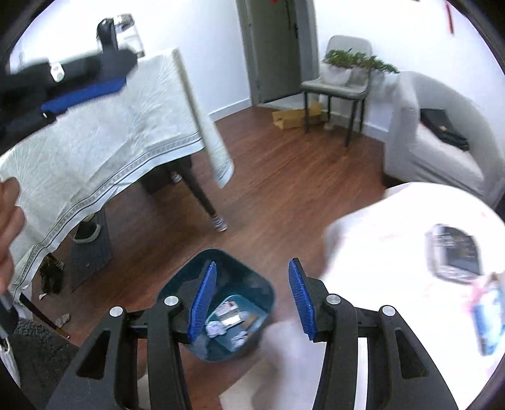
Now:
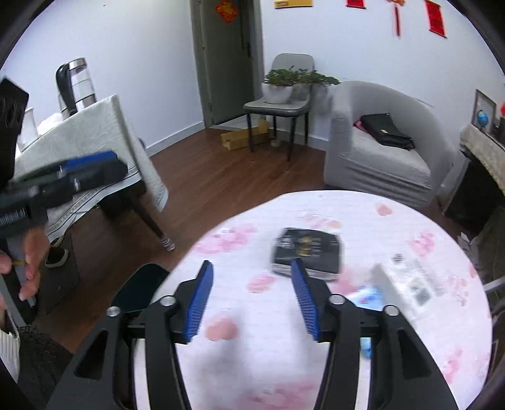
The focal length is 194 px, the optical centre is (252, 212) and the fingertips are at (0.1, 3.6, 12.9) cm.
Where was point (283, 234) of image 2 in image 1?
[442, 231]
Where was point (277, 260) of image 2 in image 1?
[448, 262]
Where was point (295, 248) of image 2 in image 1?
[457, 249]
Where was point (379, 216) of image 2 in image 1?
[484, 217]
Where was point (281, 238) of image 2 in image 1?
[442, 236]
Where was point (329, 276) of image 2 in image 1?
[473, 278]
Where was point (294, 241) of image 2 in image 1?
[454, 241]
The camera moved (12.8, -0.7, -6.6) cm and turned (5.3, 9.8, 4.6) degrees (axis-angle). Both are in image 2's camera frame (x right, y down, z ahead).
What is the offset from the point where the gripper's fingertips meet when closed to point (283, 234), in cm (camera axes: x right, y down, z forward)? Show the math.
Same point in image 1: (442, 231)
Lens distortion: too large to triangulate
Depth ~ 21.3 cm
Right of the camera = (x - centre x) * depth / focal length = (283 - 252) * 21.3 / 194 = 3.4 cm
Down from the camera = (y - centre y) * depth / focal length = (234 - 212) * 21.3 / 194 = 2.4 cm
From the fingertips = (right, down, depth) - fingertips = (3.4, 2.4, 21.3) - (0.1, 3.6, 12.9) = (3.3, -1.2, 8.4) cm
If I closed now, would that point be between the fingertips? no
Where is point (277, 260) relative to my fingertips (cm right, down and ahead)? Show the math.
Same point in image 1: (448, 262)
Lens distortion: too large to triangulate
Depth ~ 18.6 cm
Right of the camera ~ 2.5 cm
Down from the camera ~ 4.8 cm
From the fingertips = (right, down, depth) - fingertips = (2.5, 4.8, 18.6) - (0.1, 3.6, 12.9) = (2.4, 1.2, 5.7) cm
If I closed now, would that point be between the fingertips? no
